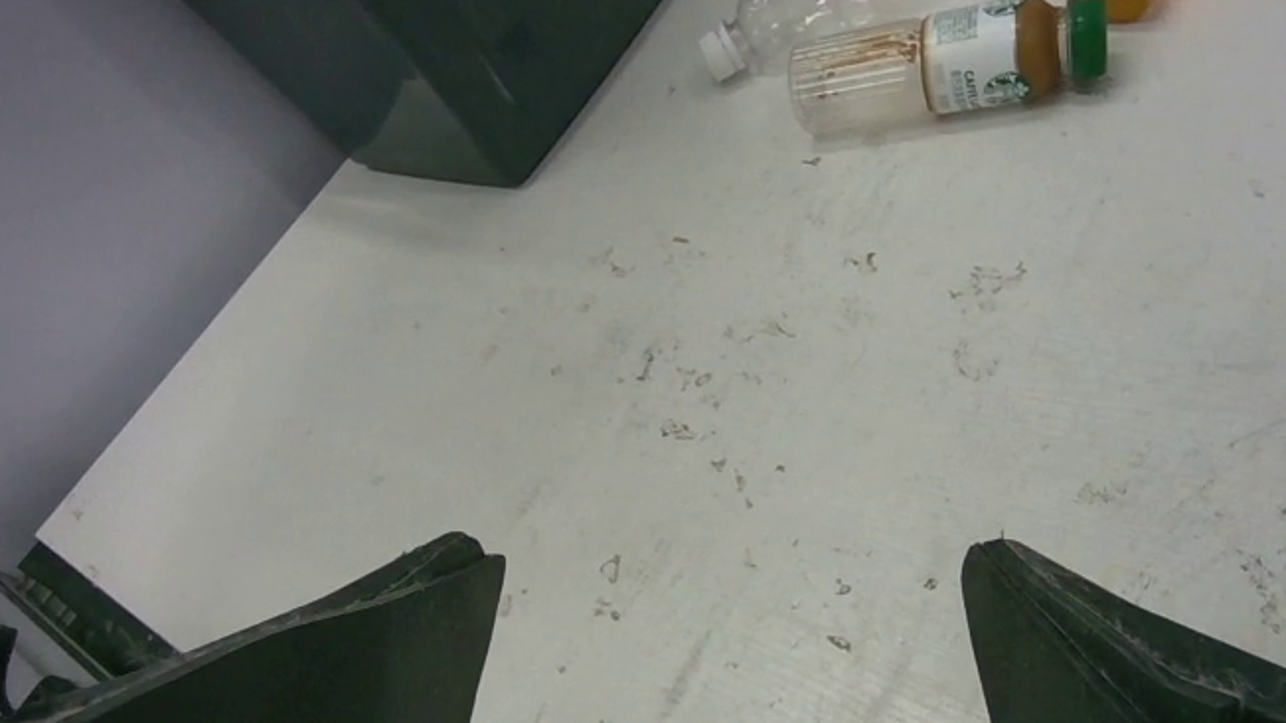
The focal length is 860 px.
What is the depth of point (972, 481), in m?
0.371
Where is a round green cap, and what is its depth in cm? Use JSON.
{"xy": [1091, 52], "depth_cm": 43.5}
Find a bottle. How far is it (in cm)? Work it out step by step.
Location: (974, 58)
Endpoints: (790, 91), (1105, 34)
Size in pixels = √((1105 - 790)² + (91 - 34)²) = 320 px
Actual size ≈ 16.7 cm
Distance from the camera = focal length × actual size / size in pixels = 860 × 16.7 / 320 = 44.9 cm
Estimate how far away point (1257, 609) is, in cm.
30.5
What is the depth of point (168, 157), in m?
0.659
